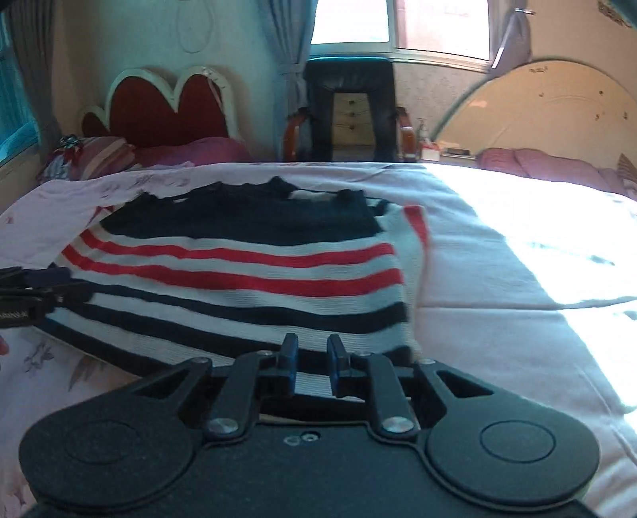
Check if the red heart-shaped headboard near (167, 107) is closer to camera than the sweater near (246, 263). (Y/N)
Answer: N
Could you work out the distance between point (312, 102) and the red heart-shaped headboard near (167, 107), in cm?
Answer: 96.3 centimetres
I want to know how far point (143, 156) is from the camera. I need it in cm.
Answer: 158.3 centimetres
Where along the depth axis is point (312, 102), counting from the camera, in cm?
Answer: 134.0 centimetres
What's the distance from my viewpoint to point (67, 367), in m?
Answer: 0.203 metres
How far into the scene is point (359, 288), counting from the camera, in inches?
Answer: 9.3 inches
